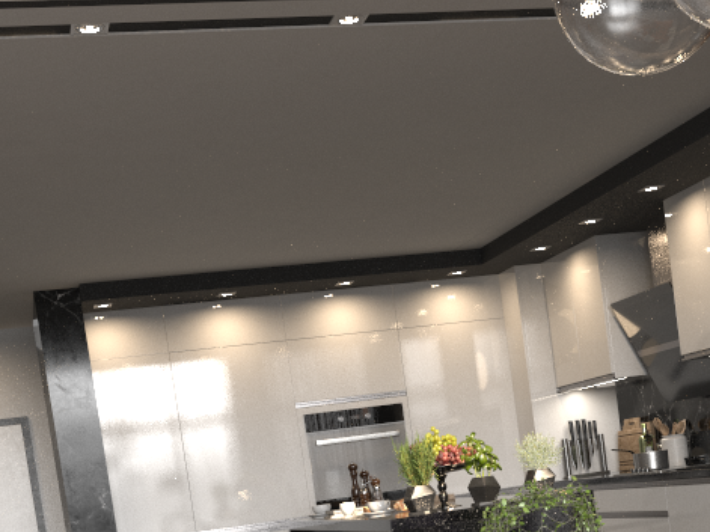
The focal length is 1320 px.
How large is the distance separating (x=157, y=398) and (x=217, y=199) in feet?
7.96

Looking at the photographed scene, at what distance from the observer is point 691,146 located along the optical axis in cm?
588

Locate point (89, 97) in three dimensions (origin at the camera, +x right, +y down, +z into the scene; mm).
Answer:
(-839, -513, 4507)

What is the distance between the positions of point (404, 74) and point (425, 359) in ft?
13.8

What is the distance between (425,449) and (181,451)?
3.11 m

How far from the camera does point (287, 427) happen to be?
27.6 feet

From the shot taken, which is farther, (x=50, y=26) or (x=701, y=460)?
(x=701, y=460)

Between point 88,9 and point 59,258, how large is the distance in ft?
11.2

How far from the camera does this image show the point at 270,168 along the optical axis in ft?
18.8

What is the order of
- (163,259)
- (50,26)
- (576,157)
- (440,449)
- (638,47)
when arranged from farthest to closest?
1. (163,259)
2. (576,157)
3. (440,449)
4. (50,26)
5. (638,47)

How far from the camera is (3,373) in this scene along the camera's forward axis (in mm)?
9116

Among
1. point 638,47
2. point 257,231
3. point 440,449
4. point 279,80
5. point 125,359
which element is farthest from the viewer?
point 125,359

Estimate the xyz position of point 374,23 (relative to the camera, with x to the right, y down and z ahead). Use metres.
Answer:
(0.06, -0.69, 4.18)

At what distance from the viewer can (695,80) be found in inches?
206

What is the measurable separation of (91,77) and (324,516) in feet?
10.7

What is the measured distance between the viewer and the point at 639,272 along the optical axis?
25.9 feet

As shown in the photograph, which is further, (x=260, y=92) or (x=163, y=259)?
(x=163, y=259)

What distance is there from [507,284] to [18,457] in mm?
3473

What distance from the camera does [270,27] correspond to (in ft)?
13.5

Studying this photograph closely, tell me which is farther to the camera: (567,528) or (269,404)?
(269,404)

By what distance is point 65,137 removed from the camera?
4.92 meters

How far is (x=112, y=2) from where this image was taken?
3752 mm

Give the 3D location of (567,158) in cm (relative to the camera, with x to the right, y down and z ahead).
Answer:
(97, -48, 627)
